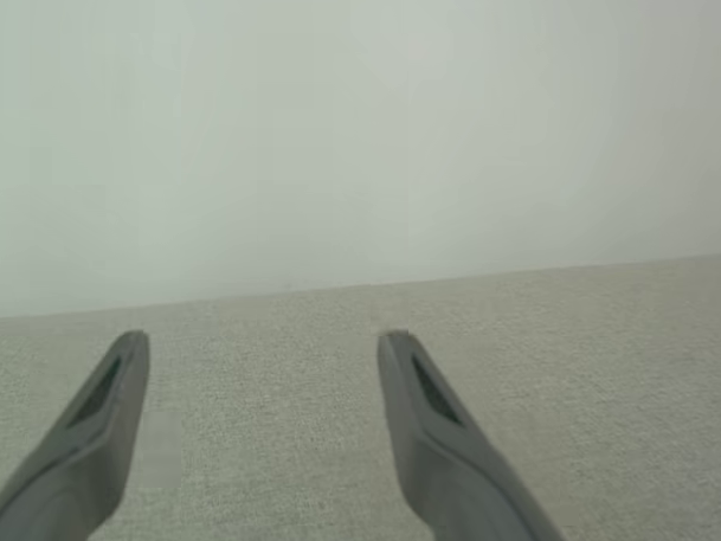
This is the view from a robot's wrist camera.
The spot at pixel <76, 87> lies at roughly 43.8 centimeters from the camera.
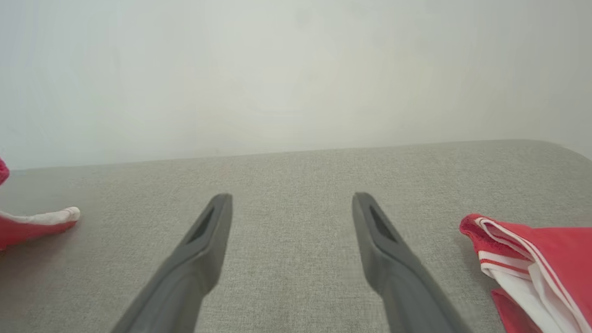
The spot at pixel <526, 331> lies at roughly 17.8 centimeters from the camera.
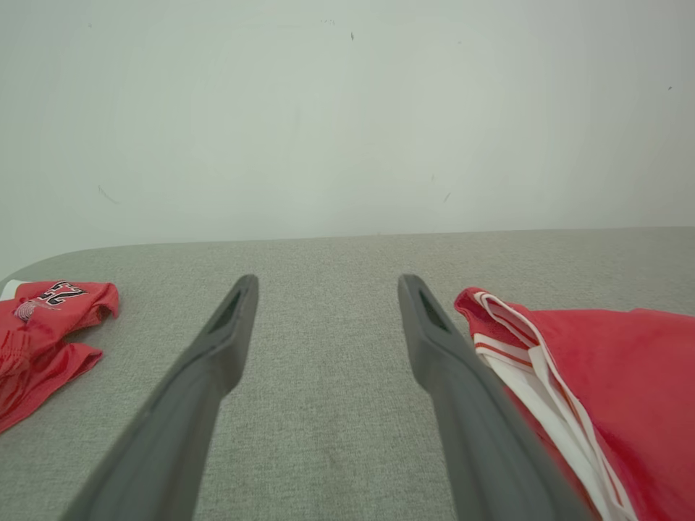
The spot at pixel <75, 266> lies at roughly 36.7 centimeters from the camera.
